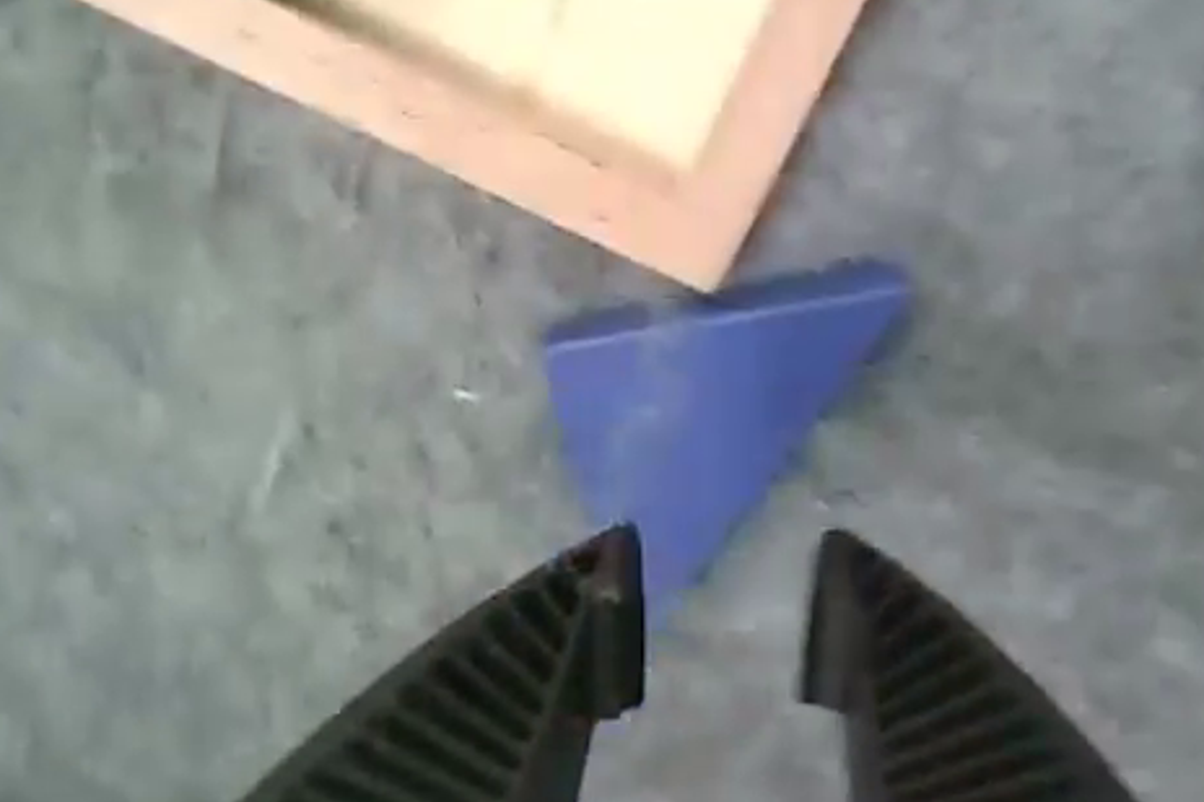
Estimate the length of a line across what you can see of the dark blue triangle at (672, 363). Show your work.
True size ≈ 3.1 cm
Edges: (606, 309), (790, 458)
Apparent size = sqrt((790 - 606)^2 + (458 - 309)^2) = 237 px
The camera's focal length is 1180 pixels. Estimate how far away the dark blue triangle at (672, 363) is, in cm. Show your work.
Depth = focal length * true size / apparent size = 1180 * 3.1 / 237 = 15.4 cm
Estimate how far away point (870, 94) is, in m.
0.146
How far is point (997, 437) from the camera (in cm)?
16.4
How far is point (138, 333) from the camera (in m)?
0.158
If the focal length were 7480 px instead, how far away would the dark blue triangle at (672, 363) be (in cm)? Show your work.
Depth = focal length * true size / apparent size = 7480 * 3.1 / 237 = 97.8 cm
